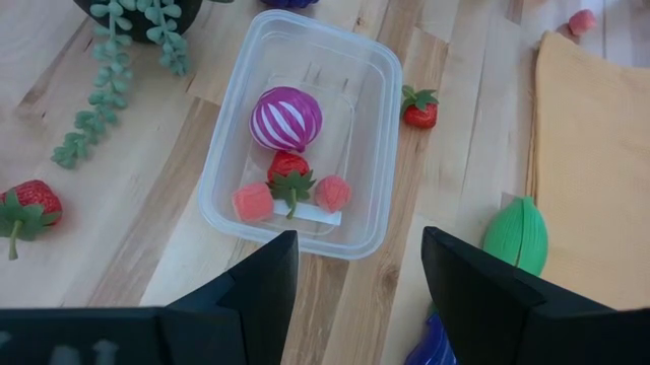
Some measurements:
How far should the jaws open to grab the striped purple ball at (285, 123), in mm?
About 48 mm.
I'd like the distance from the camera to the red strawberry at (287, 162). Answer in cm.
The red strawberry at (287, 162) sits about 23.8 cm away.
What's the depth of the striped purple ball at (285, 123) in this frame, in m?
Roughly 0.225 m.
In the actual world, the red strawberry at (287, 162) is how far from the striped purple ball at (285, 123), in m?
It comes to 0.029 m.
